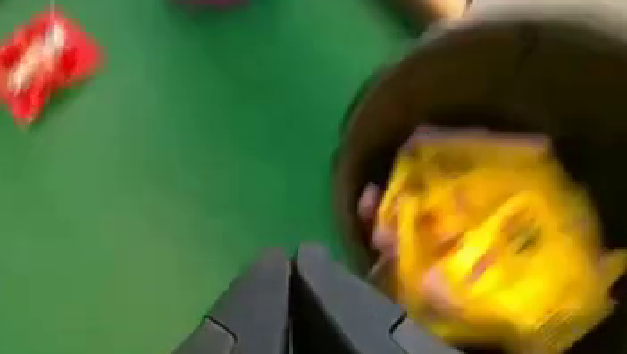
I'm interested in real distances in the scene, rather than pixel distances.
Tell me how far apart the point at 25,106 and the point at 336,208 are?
0.292m

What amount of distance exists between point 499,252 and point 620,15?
137.0 centimetres

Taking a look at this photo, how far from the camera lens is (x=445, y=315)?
0.982 feet

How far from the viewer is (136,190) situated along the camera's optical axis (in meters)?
0.399

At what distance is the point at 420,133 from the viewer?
14.04 inches

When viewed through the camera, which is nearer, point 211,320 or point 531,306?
point 211,320

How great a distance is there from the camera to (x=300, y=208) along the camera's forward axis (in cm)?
39.4

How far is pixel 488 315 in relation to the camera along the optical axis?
29.6cm

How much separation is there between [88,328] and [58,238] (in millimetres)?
67

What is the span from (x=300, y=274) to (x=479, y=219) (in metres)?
0.244

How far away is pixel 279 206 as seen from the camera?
395 mm

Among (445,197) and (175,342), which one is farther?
(175,342)

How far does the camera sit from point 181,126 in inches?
16.42

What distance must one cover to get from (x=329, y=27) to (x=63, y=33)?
0.211 metres

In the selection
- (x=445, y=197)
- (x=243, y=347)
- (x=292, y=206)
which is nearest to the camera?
(x=243, y=347)

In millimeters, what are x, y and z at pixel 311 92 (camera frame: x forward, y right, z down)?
(425, -2, -62)

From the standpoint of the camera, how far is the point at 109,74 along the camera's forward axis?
1.421 ft

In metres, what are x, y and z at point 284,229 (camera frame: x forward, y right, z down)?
(0.389, -0.020, 0.035)

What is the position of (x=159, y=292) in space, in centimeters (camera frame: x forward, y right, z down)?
(37.4, -10.2, 7.6)

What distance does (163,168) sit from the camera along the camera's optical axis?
40.5cm

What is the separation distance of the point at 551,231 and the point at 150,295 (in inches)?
9.47

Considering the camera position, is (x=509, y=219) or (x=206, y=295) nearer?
(x=509, y=219)

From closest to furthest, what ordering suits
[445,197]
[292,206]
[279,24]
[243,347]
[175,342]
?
[243,347], [445,197], [175,342], [292,206], [279,24]
